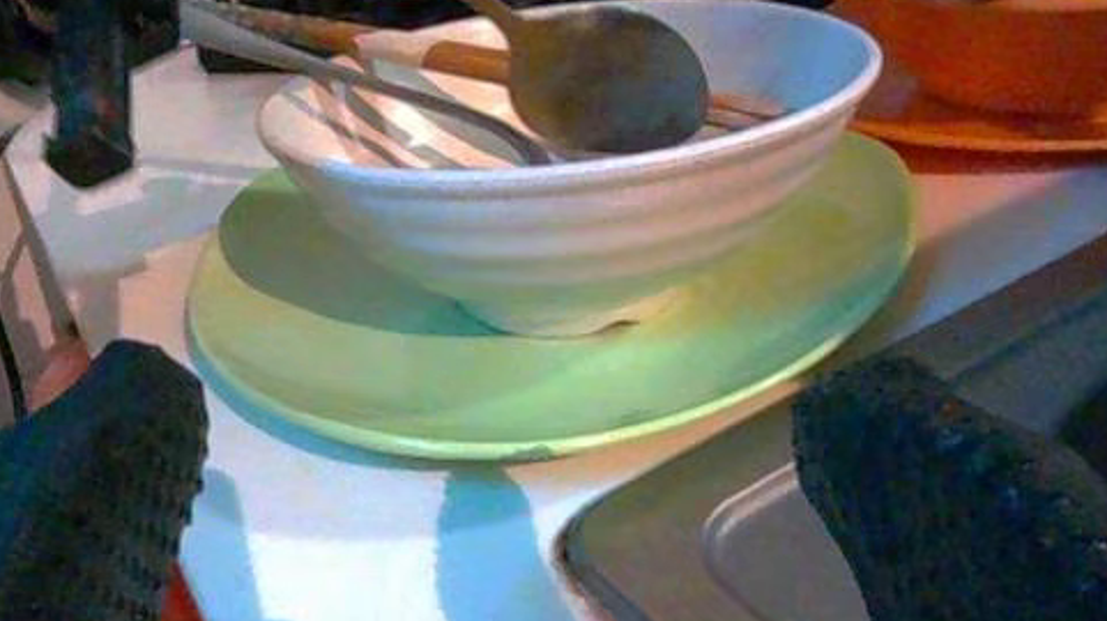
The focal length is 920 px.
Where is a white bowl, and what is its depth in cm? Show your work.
Pixel: (576, 247)
Edge pixels: (338, 230), (855, 107)
Span in the image = √((855 - 338)² + (230 - 107)²) = 531 px
Physical span ≈ 11.7 cm
Distance = focal length · physical span / span in the image = 920 · 11.7 / 531 = 20.3 cm
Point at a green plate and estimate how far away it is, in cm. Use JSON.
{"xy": [321, 334], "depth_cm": 26.0}
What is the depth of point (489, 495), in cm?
20.6
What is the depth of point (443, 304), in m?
0.265
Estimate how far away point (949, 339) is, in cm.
22.9
